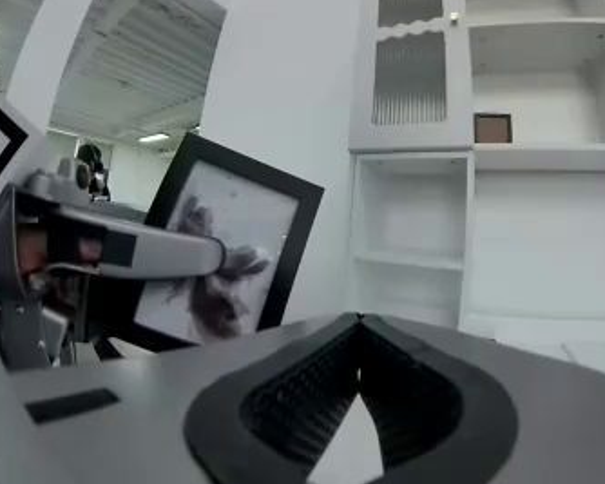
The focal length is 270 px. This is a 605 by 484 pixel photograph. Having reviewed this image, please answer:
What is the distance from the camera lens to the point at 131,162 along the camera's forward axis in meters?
5.955

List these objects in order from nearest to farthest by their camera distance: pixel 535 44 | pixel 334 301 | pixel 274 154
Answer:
pixel 535 44, pixel 334 301, pixel 274 154

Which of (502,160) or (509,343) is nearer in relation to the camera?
(502,160)

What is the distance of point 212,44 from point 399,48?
2.378m

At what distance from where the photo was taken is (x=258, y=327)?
0.693ft

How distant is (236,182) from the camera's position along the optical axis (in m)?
0.196

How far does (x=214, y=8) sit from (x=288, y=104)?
1.100m

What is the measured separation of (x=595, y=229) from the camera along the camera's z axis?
487 millimetres

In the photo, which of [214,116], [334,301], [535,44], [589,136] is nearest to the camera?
[535,44]

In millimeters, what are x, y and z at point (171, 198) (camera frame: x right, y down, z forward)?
(-93, -28, 190)

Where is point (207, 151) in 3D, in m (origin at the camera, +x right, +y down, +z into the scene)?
(-0.070, -0.062, 0.190)

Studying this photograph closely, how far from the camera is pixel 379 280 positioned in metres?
0.825

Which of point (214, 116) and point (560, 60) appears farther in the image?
point (214, 116)

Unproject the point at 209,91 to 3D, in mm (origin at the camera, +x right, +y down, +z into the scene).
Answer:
(-580, -845, 1449)

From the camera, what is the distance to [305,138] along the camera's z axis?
3.362 ft

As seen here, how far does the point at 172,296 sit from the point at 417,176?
767 millimetres

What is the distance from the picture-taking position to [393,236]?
0.835m

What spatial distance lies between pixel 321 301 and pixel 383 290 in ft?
0.804

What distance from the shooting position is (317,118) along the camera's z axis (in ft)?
3.228

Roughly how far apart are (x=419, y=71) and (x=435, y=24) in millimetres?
138

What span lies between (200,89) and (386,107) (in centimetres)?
343.7

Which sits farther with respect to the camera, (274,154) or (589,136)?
(274,154)

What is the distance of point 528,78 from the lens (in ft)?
1.730
